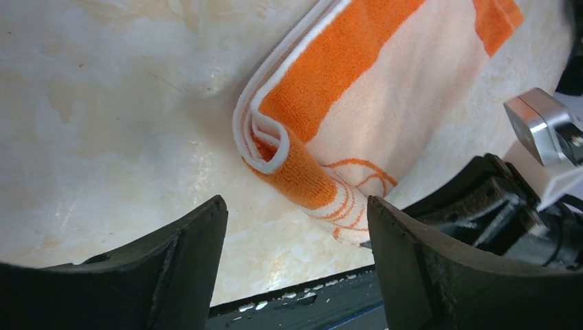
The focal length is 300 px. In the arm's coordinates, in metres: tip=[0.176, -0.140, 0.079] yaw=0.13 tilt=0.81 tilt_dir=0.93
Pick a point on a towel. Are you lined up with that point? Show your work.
Towel: pixel (357, 85)
Going straight down, the gripper lands at: (234, 166)
Error right in the picture ≈ 0.091 m
Error up in the picture ≈ 0.052 m
Picture right, in the arm's axes = (cos(yaw), sin(yaw)) = (cos(0.13), sin(0.13)) = (0.992, 0.130)
Picture up, in the arm's axes = (-sin(yaw), cos(yaw)) = (-0.130, 0.992)
Move = error right × picture right + error up × picture up = 0.091 × (0.992, 0.130) + 0.052 × (-0.130, 0.992) = (0.084, 0.063) m
New position = tip + move = (0.176, -0.140) + (0.084, 0.063) = (0.260, -0.077) m
Distance to move = √(0.084² + 0.063²) = 0.105 m
Lined up (within 0.02 m)? 0.105 ≥ 0.02, so no
